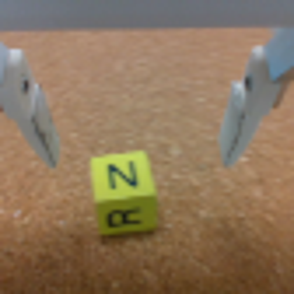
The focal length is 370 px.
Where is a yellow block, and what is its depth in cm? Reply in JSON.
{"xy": [124, 190], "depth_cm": 20.6}
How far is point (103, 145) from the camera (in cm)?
28.0
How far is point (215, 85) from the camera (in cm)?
33.4
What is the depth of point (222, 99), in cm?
31.9
